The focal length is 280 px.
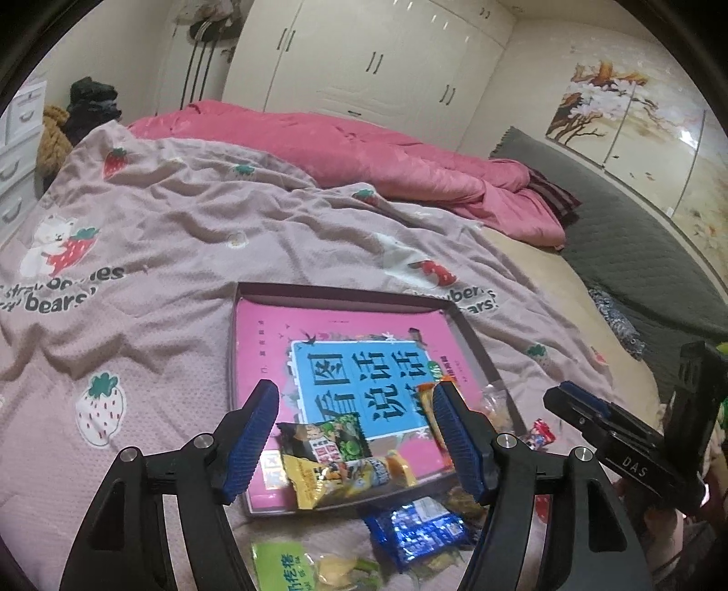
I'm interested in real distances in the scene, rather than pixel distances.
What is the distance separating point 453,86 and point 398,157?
89.45 inches

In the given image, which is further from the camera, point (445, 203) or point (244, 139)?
point (445, 203)

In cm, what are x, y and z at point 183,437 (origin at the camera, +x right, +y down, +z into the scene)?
(-13.7, 9.8, 17.3)

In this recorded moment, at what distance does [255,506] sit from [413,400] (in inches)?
7.45

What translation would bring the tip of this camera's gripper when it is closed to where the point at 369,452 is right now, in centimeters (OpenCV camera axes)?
(0.9, 8.3, 8.5)

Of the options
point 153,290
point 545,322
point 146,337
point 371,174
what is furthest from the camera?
point 371,174

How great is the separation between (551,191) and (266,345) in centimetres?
172.9

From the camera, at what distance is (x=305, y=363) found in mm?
272

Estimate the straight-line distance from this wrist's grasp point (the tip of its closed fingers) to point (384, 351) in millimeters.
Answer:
193

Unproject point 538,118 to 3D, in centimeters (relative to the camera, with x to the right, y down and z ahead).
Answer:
(147.7, -158.2, 152.8)

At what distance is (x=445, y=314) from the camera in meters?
0.401

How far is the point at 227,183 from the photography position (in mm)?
409

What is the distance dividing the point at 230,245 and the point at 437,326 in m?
0.310

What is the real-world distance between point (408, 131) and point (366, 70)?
0.763 metres

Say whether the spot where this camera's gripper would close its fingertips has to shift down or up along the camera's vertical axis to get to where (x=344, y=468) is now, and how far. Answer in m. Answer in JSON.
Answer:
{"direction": "down", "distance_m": 0.072}

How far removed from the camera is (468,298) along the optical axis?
1.462ft

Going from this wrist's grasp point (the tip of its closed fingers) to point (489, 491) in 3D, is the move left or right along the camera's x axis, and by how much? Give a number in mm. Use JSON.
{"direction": "right", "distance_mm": 36}

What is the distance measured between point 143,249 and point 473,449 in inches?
14.48

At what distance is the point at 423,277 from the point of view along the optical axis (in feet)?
1.484

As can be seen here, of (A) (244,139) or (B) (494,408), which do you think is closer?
(B) (494,408)

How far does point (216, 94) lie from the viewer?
1925mm

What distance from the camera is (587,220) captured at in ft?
3.785

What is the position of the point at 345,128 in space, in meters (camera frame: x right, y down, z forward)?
(-0.060, -0.858, 1.118)

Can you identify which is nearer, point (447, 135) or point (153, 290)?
point (153, 290)

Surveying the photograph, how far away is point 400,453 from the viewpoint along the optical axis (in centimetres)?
23.4

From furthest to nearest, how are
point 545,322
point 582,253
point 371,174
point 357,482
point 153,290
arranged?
point 582,253, point 371,174, point 545,322, point 153,290, point 357,482

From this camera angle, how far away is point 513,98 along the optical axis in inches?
67.68
